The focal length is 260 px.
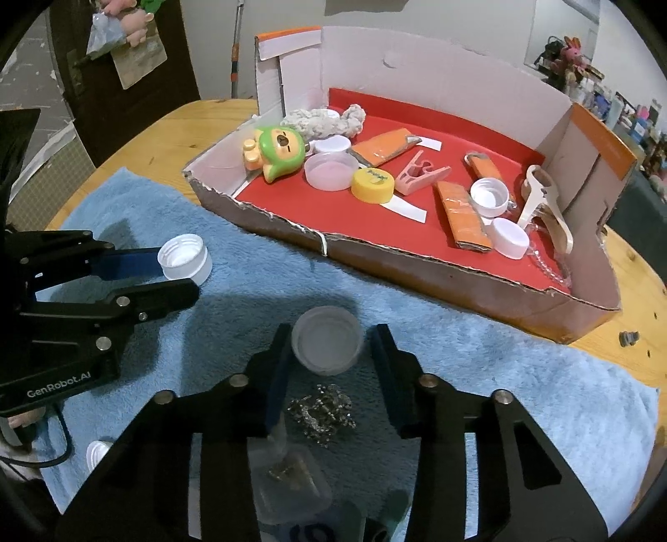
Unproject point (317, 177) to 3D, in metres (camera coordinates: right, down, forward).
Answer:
(-0.011, -0.060, 0.164)

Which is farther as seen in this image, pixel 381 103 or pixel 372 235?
pixel 381 103

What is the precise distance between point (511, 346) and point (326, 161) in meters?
0.168

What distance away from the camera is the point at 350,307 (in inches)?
4.52

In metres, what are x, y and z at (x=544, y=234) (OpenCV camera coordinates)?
(0.163, -0.026, 0.146)

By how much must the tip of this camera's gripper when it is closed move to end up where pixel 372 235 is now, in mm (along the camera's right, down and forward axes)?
(22, -55, 17)

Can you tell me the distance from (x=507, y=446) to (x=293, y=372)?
79 millimetres

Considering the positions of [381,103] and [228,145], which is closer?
[228,145]

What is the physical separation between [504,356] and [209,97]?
124.8cm

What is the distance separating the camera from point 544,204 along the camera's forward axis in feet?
0.460

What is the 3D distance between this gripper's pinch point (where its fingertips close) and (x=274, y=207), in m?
0.087

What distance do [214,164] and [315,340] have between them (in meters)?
0.125

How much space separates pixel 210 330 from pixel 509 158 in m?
0.284

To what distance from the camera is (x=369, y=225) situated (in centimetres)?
15.0

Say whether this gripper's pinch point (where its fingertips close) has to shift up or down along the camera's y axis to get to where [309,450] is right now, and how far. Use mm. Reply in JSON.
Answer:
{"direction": "down", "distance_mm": 30}

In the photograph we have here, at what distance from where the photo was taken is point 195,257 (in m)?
0.112

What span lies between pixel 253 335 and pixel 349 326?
1.70 inches

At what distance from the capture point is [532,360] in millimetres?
98

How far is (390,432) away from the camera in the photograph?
84 mm

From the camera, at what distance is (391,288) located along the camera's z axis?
0.121 metres

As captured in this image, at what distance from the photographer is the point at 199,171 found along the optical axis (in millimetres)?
133

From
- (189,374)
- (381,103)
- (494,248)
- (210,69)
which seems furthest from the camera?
(210,69)

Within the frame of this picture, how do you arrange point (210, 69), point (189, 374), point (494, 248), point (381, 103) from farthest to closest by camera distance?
1. point (210, 69)
2. point (381, 103)
3. point (494, 248)
4. point (189, 374)

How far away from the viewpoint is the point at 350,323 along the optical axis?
0.100m

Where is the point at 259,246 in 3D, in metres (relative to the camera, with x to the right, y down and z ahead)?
(-0.040, -0.011, 0.133)

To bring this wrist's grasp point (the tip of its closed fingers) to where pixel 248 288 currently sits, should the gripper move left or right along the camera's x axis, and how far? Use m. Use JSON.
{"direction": "left", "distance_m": 0.043}
